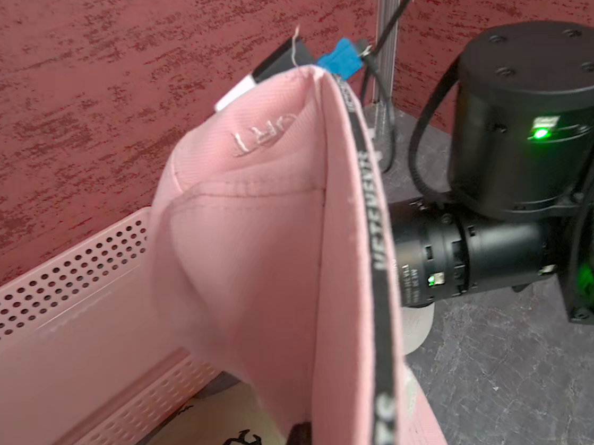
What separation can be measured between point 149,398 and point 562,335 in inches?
19.95

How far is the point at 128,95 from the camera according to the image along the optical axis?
531mm

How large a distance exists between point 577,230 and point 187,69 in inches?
21.64

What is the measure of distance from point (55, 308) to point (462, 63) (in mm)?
590

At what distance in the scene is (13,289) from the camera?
0.488 metres

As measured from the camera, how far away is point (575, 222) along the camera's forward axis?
16.4cm

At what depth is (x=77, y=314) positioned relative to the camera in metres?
0.537

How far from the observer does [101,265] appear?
0.550 m

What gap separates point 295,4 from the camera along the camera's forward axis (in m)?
0.633

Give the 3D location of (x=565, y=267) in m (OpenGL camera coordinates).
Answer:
(0.141, -0.022, -0.177)

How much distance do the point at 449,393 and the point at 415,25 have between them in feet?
2.206

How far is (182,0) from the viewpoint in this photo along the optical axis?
51.7cm

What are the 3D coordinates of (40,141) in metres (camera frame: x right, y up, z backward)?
(-0.327, 0.096, -0.490)

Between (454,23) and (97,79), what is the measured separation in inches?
24.39

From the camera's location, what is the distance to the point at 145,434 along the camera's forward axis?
416 millimetres

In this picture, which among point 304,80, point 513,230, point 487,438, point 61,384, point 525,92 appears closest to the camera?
point 304,80

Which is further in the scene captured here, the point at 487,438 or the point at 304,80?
the point at 487,438

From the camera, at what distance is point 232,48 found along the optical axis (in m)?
0.598

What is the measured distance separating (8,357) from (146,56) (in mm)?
424

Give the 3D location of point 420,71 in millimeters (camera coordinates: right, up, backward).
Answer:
(277, 314, -790)

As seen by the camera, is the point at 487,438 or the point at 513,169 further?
the point at 487,438

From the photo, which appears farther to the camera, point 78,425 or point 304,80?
point 78,425

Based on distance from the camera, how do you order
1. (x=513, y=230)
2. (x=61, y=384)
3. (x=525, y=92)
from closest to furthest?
(x=525, y=92) < (x=513, y=230) < (x=61, y=384)
